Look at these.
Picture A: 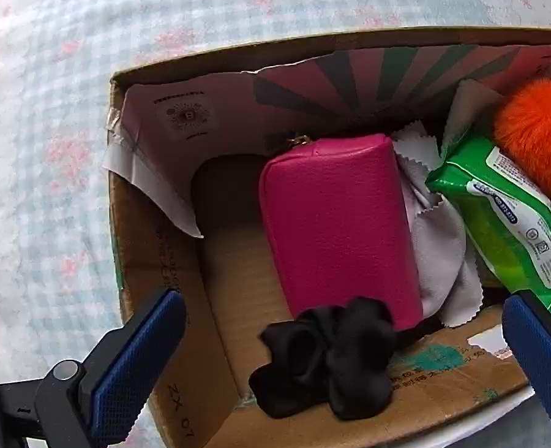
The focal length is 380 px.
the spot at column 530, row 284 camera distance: 168 mm
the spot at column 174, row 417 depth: 134 mm
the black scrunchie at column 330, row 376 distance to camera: 147 mm
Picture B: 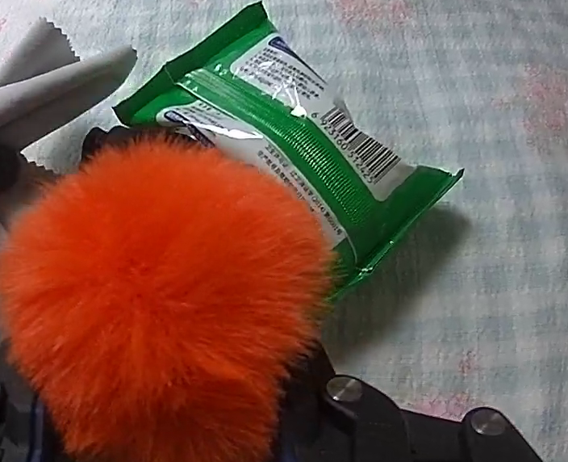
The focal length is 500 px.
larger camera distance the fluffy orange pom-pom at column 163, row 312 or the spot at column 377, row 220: the spot at column 377, row 220
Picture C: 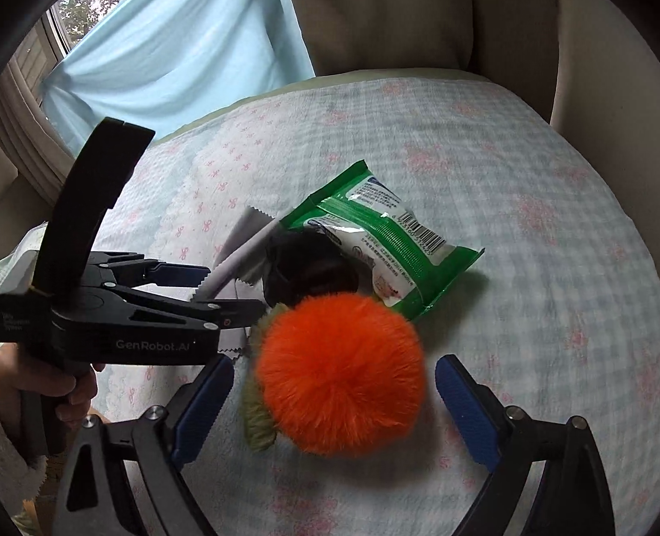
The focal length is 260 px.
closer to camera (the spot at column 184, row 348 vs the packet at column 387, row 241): the spot at column 184, row 348
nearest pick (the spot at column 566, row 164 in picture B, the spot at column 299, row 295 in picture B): the spot at column 299, row 295 in picture B
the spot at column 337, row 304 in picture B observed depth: 171 mm
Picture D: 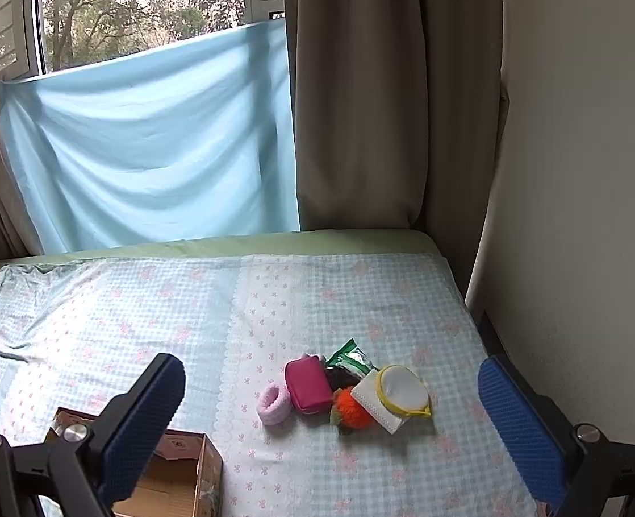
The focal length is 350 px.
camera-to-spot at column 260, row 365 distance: 674 mm
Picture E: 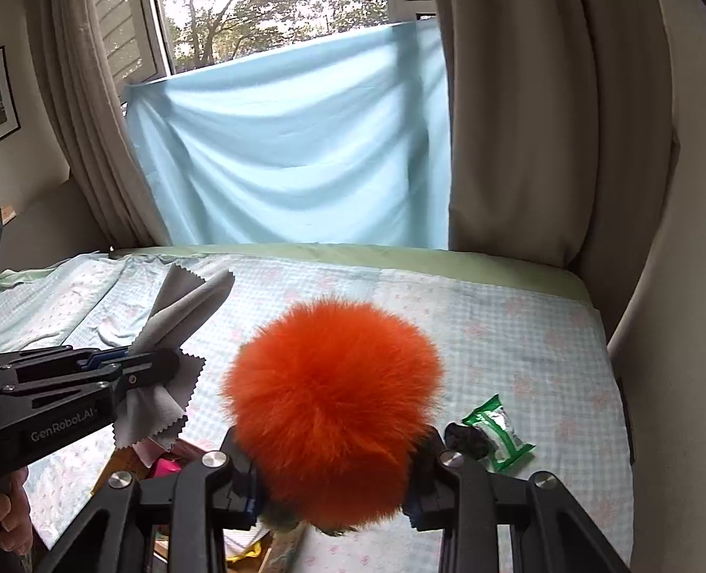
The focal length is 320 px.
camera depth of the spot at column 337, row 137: 942 mm
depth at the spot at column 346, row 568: 307 mm
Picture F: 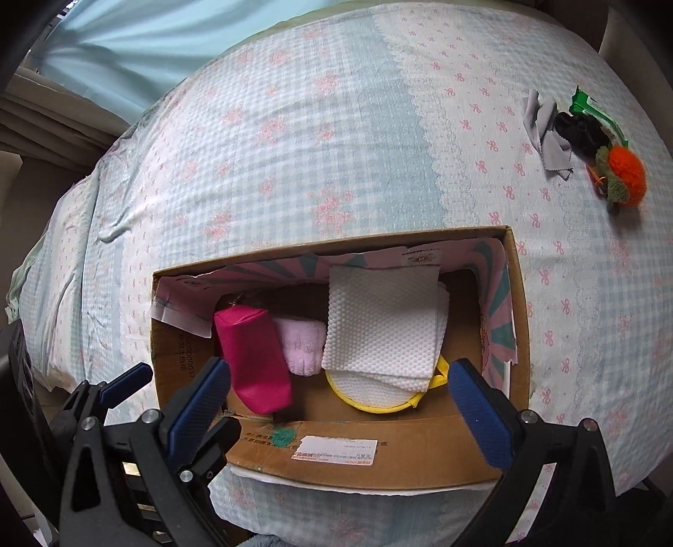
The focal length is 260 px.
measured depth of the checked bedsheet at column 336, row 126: 282 mm
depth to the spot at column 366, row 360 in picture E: 79 mm
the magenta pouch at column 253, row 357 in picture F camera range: 207 mm
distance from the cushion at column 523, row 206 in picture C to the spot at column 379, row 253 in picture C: 143 mm
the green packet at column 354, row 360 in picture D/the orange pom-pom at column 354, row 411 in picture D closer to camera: the orange pom-pom
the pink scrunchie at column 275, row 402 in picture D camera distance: 557 mm
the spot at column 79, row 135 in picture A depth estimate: 257 mm
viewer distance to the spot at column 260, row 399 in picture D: 567 mm
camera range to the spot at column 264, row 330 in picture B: 80 mm
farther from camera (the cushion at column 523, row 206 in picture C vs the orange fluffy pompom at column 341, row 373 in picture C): the cushion
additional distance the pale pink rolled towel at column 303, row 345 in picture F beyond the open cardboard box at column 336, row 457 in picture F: 54 mm
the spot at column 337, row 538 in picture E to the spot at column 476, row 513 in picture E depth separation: 292 mm
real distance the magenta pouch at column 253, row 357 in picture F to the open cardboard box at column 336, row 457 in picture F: 108 mm
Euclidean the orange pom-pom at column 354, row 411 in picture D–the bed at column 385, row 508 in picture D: 171 mm
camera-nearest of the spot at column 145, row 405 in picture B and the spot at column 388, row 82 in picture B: the spot at column 145, row 405 in picture B
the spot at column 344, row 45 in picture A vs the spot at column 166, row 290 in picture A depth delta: 45 mm
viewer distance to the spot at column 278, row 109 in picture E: 923 mm
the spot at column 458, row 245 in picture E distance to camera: 871 mm
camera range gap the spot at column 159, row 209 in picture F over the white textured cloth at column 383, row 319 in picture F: 166 mm
